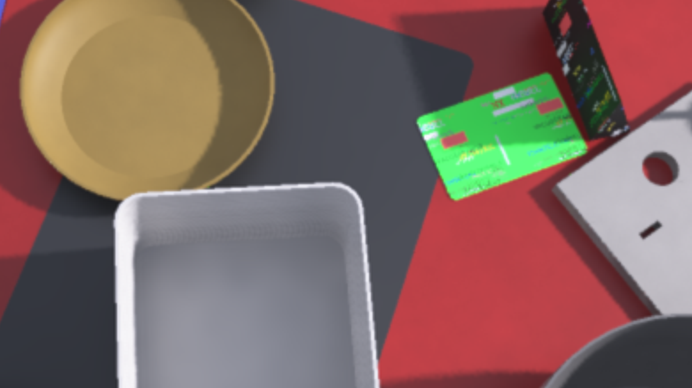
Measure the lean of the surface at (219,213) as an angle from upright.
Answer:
0°
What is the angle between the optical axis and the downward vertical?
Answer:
20°
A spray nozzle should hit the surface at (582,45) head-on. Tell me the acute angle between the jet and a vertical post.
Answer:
90°
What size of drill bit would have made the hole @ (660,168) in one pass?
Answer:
0.021 m
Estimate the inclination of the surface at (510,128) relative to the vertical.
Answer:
90°
